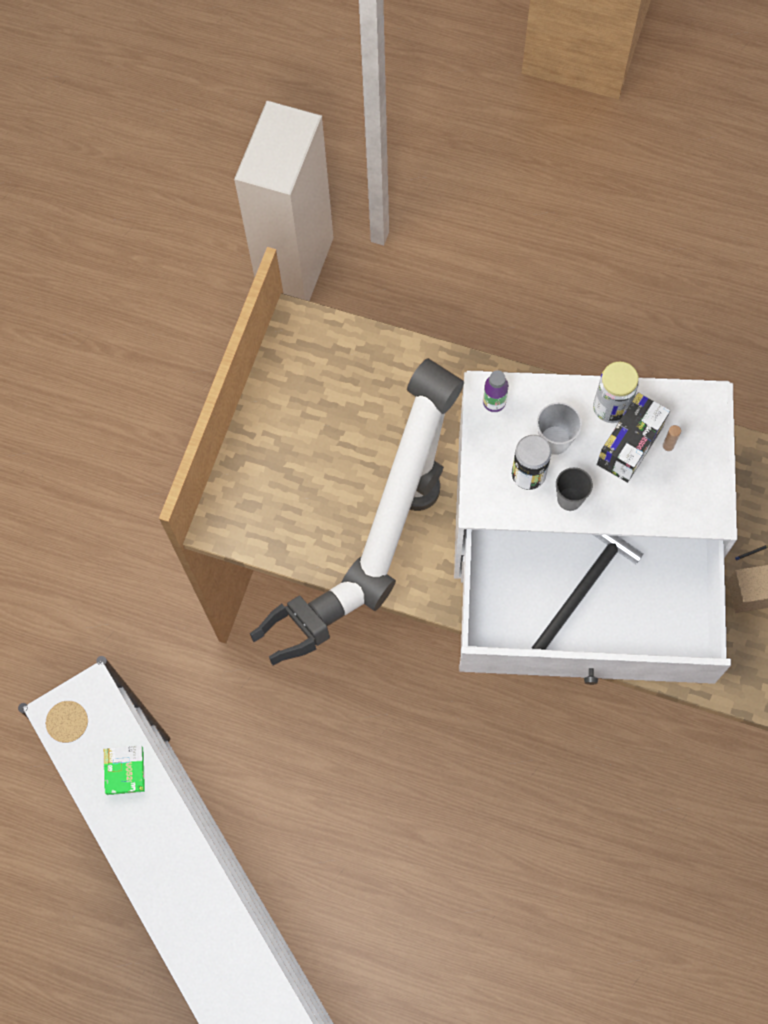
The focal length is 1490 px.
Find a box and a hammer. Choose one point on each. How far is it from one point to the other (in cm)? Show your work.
Box: at (632, 437), depth: about 272.9 cm
Hammer: at (586, 585), depth: about 286.4 cm
Gap across the image: about 28.6 cm
Depth gap = 286.4 - 272.9 = 13.5 cm
Straight-line distance = sqrt(gap across the image^2 + depth gap^2) = sqrt(28.6^2 + 13.5^2) = 31.6 cm
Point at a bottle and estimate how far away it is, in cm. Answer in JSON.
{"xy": [495, 392], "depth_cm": 276.3}
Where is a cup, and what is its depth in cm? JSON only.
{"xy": [559, 425], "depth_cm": 282.0}
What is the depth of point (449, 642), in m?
3.868
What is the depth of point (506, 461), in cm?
280.9
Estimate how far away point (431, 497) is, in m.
3.103
